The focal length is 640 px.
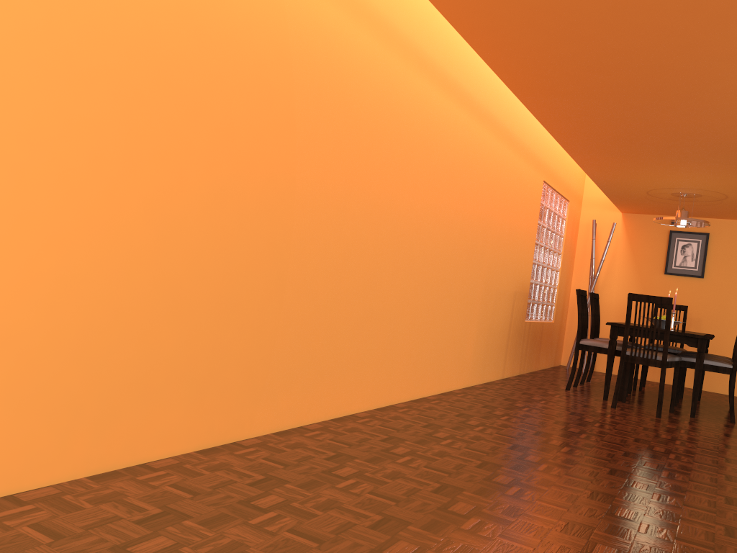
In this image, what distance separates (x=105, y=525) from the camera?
1.51 meters

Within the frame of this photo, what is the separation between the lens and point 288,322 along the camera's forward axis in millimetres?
2554

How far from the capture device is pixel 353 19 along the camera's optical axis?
270cm

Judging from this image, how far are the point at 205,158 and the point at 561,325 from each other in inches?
215

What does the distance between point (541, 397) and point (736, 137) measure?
2024 millimetres

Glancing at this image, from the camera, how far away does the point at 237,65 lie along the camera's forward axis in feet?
7.01

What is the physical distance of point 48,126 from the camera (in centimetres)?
159

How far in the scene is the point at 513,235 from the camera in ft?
16.4

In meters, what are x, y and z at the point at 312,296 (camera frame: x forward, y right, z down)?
(2.68, -0.23, 0.08)

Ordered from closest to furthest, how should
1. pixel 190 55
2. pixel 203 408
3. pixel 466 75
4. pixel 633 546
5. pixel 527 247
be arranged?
pixel 633 546 < pixel 190 55 < pixel 203 408 < pixel 466 75 < pixel 527 247

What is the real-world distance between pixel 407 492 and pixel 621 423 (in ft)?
7.53

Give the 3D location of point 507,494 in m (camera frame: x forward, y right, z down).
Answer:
(2.15, 0.47, 0.73)

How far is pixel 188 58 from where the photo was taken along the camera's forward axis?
1951 millimetres

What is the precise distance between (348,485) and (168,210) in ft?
3.37

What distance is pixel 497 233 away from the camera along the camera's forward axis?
4657 millimetres

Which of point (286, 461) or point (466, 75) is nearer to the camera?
point (286, 461)

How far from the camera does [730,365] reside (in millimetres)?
4474

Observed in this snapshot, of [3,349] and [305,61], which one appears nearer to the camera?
[3,349]

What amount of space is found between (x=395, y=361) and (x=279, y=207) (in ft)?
4.38

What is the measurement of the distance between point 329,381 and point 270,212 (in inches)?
34.9

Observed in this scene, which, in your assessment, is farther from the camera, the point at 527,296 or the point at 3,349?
the point at 527,296

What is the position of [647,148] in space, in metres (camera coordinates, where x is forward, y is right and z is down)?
(4.06, 1.78, -0.81)

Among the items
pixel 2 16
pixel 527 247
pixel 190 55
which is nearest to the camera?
pixel 2 16
